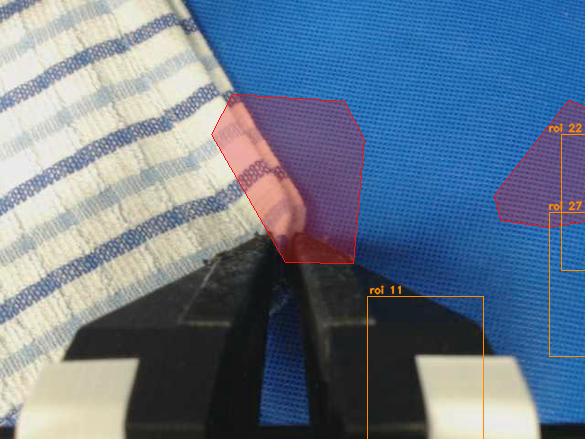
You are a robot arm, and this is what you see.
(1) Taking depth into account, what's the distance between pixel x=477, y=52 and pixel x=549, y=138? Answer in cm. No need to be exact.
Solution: approximately 3cm
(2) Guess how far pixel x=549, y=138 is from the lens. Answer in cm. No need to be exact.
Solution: approximately 18cm
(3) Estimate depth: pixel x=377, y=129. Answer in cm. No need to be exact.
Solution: approximately 18cm
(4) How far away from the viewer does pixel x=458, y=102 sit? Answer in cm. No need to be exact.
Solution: approximately 18cm
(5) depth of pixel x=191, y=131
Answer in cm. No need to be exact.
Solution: approximately 17cm
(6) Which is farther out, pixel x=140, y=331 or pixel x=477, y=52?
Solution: pixel x=477, y=52
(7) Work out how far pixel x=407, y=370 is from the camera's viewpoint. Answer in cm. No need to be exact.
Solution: approximately 8cm
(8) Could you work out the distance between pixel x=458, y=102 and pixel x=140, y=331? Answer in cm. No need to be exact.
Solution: approximately 13cm
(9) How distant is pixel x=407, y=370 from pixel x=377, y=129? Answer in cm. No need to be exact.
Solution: approximately 11cm
